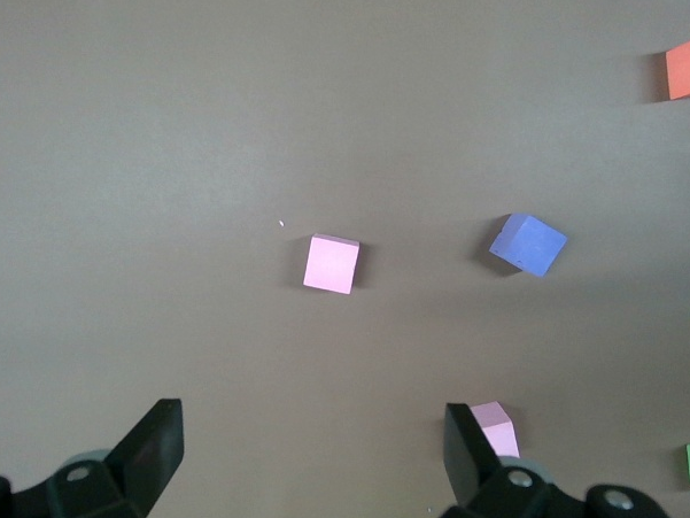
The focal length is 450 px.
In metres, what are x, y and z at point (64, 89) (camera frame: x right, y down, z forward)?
(-0.376, -0.228, 0.589)

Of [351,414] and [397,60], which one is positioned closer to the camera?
[397,60]

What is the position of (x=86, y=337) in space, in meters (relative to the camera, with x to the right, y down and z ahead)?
(-0.371, 0.112, 0.632)

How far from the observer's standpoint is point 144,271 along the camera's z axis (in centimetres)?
62.1

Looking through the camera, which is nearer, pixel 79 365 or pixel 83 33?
pixel 83 33

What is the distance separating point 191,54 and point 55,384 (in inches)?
19.94

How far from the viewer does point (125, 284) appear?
2.043 feet

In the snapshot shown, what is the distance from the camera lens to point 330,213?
611 mm

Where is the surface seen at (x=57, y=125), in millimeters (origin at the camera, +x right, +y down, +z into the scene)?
(-389, -181, 595)

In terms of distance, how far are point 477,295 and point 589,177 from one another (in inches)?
8.73

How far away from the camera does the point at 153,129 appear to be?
59.6 cm

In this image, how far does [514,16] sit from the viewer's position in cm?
57.8

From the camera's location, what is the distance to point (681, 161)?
0.603 metres

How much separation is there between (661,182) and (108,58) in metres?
0.767

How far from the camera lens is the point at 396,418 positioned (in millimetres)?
649

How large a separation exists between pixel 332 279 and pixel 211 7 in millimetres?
389

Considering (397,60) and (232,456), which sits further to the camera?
(232,456)

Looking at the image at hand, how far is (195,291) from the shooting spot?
24.59 inches

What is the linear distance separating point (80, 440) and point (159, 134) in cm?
46.2

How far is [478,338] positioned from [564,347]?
12.5 centimetres

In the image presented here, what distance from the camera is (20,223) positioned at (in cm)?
61.2
